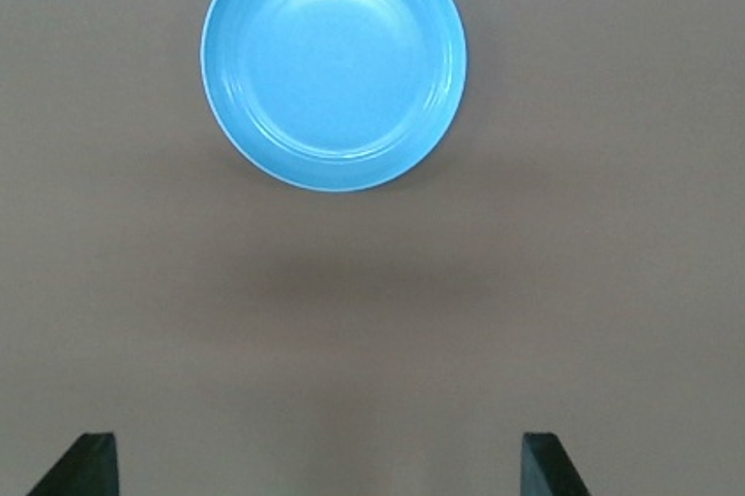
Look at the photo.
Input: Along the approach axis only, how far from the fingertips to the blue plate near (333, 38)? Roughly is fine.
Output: The forward offset of the blue plate near (333, 38) from the gripper's fingertips along the gripper's axis is 37 centimeters.
